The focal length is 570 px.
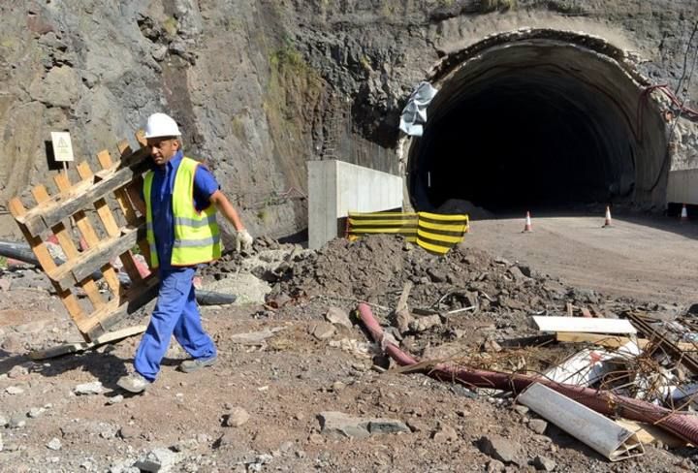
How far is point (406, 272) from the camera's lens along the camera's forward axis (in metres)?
7.44

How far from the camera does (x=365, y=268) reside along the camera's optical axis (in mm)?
7418

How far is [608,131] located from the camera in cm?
2006

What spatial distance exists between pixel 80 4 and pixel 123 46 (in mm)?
1011

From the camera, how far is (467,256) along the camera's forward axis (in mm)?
7875

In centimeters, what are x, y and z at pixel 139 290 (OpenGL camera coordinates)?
(-161, -41, -433)

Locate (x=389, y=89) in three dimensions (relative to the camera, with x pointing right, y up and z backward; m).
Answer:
(1.20, 4.37, -16.84)

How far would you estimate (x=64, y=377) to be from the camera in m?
4.12

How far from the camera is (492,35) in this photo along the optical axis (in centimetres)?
1627

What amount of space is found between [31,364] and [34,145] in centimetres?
592

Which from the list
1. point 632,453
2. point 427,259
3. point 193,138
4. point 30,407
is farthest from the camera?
point 193,138

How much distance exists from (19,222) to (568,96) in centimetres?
1971

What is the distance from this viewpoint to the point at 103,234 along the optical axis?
9406 millimetres

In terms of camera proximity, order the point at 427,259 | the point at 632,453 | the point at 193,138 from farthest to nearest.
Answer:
the point at 193,138, the point at 427,259, the point at 632,453

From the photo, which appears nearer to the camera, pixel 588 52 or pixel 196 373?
pixel 196 373

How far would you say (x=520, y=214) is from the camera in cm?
2020

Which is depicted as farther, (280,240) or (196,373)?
(280,240)

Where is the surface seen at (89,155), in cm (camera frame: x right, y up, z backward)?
(-451, 141, -985)

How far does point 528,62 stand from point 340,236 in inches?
434

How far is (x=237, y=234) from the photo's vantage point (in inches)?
168

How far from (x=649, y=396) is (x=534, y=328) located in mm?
1445

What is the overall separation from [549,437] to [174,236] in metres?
2.74

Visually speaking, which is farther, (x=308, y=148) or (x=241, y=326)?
(x=308, y=148)
